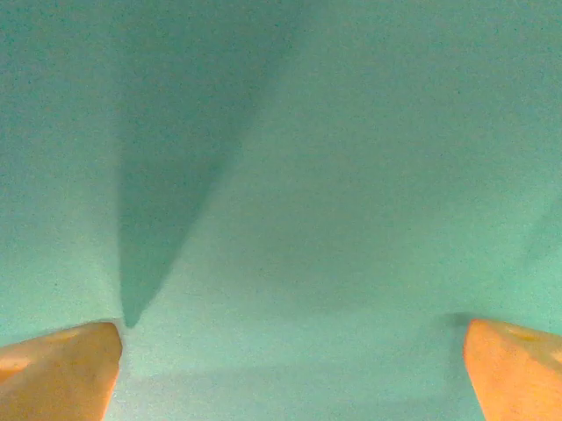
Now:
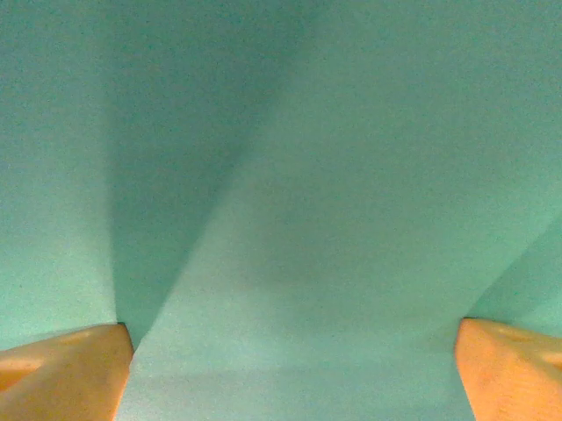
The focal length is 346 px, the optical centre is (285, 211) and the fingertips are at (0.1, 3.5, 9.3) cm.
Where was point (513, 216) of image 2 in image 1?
[516, 212]
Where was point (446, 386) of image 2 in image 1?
[451, 383]
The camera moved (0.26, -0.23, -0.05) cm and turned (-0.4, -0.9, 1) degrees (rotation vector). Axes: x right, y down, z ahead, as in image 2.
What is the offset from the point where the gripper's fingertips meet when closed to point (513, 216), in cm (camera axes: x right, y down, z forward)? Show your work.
Match in image 1: (516, 212)
Lens distortion: small, but the parallax is too slight for a reliable depth
Estimated depth ~ 7.8 cm
Right of the camera = (x - centre x) * depth / focal length = (513 - 285) * 7.8 / 346 = 5.1 cm
Down from the camera = (y - centre y) * depth / focal length = (216 - 211) * 7.8 / 346 = 0.1 cm
From the fingertips = (right, down, depth) - fingertips = (5.1, 0.1, 7.8) - (0.1, 3.5, 9.3) = (5.0, -3.4, -1.5) cm
Between the fingers? no
